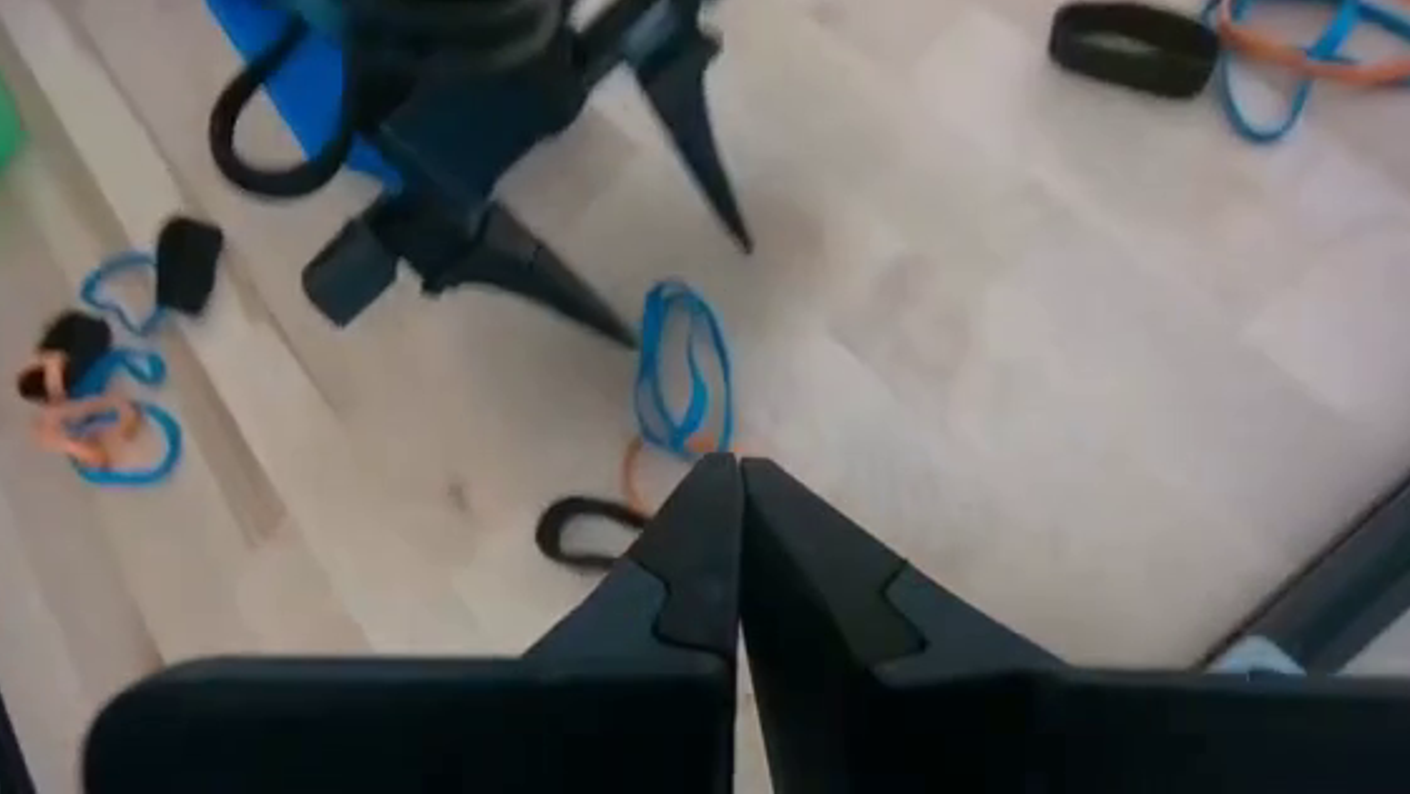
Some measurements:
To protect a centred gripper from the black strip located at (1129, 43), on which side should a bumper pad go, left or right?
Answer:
Right.
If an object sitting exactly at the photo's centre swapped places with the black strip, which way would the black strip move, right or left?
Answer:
Left.
